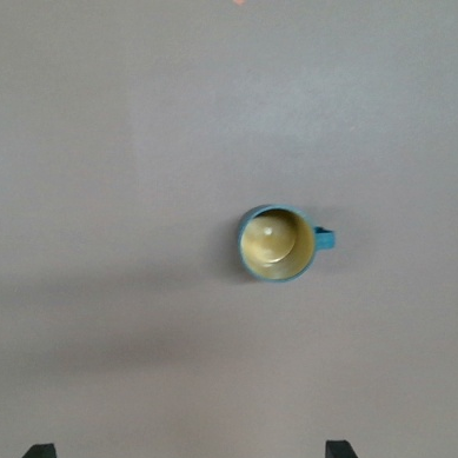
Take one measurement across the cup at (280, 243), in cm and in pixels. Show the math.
Physical size ~ 9.3 cm
Edges: (258, 278), (300, 212)
Size in the image = sqrt((300 - 258)**2 + (278 - 212)**2) = 78 px
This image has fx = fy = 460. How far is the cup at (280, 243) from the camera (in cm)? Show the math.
Depth = focal length * physical size / size in the image = 460 * 9.3 / 78 = 54.8 cm
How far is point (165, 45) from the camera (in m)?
0.517
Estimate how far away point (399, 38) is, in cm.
51.6
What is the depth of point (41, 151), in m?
0.544
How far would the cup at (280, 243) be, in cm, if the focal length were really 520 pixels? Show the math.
Depth = focal length * physical size / size in the image = 520 * 9.3 / 78 = 62.0 cm
